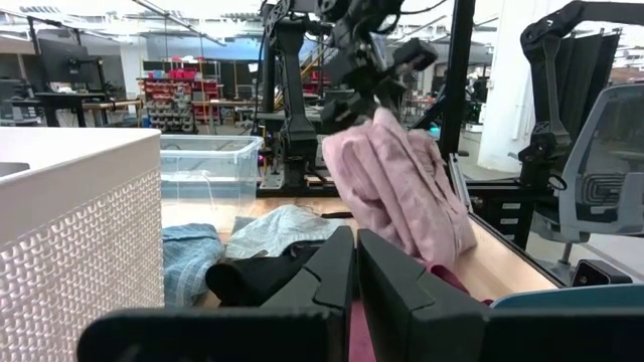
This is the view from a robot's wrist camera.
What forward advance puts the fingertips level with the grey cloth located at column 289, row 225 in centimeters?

34.3

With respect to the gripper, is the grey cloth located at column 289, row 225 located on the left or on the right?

left

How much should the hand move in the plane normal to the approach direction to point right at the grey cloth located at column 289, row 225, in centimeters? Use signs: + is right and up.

-6.4, -16.9

